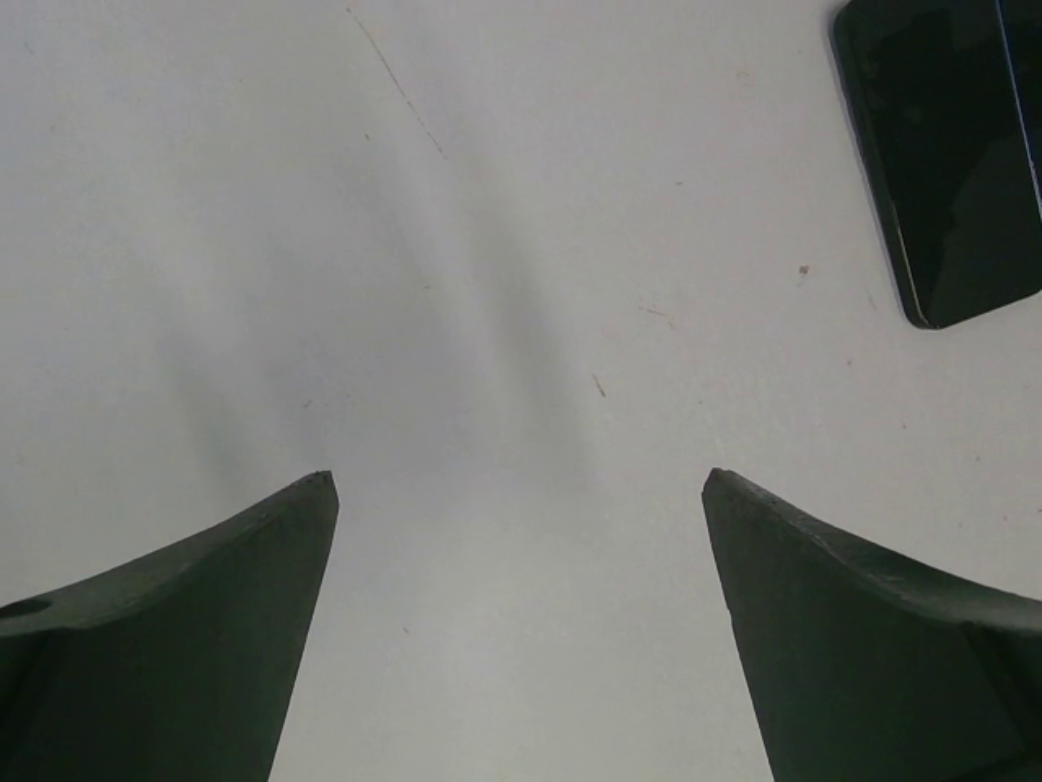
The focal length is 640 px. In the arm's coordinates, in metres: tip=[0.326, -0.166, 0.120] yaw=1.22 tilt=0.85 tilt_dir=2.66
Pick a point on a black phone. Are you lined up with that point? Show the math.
Black phone: at (941, 74)
Going straight down, the gripper lands at: (481, 429)
Offset right in the picture ≈ 0.199 m
Offset up in the picture ≈ 0.151 m
Picture right, in the arm's axes = (cos(yaw), sin(yaw)) = (cos(1.22), sin(1.22)) = (0.344, 0.939)
Picture up, in the arm's axes = (-sin(yaw), cos(yaw)) = (-0.939, 0.344)
Move = offset right · picture right + offset up · picture up = 0.199 · (0.344, 0.939) + 0.151 · (-0.939, 0.344) = (-0.073, 0.239) m
Target = tip + move = (0.326, -0.166) + (-0.073, 0.239) = (0.253, 0.073) m
Length of the move = √((-0.073)² + 0.239²) = 0.250 m
Lined up (within 0.02 m)? 0.250 ≥ 0.02, so no
